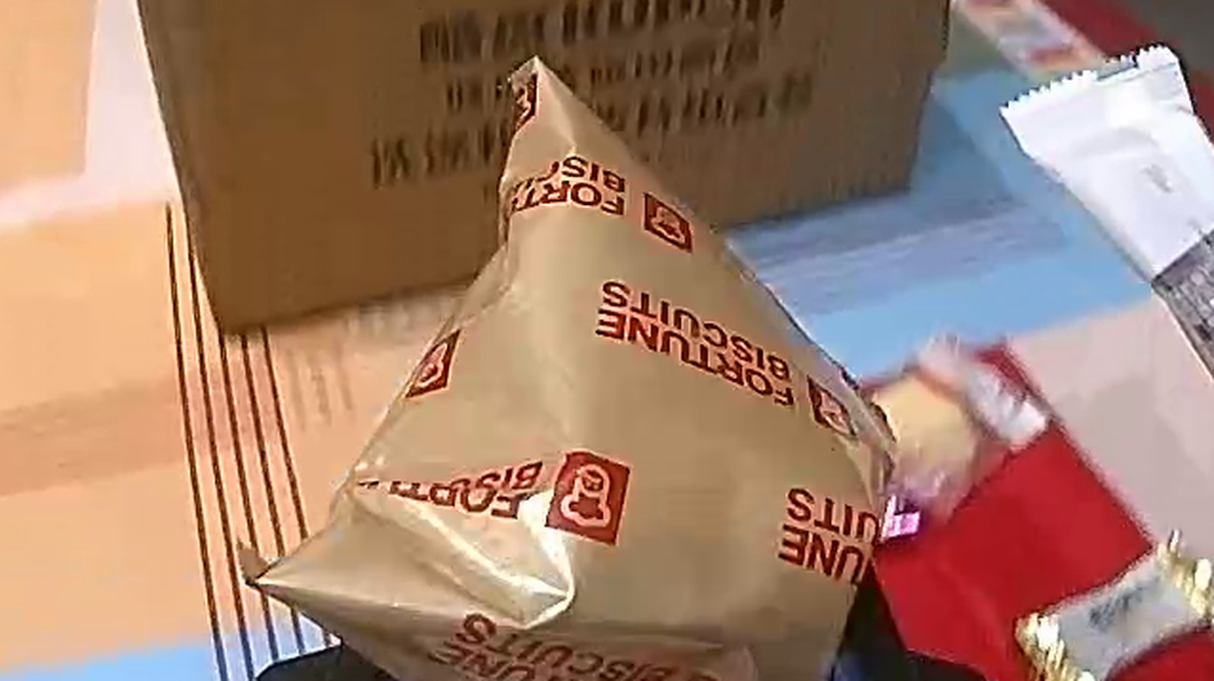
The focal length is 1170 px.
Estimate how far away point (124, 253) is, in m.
0.362
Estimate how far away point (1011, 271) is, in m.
0.371
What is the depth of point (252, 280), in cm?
31.9
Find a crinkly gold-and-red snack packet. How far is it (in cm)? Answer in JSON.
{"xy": [607, 524], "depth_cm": 9.0}
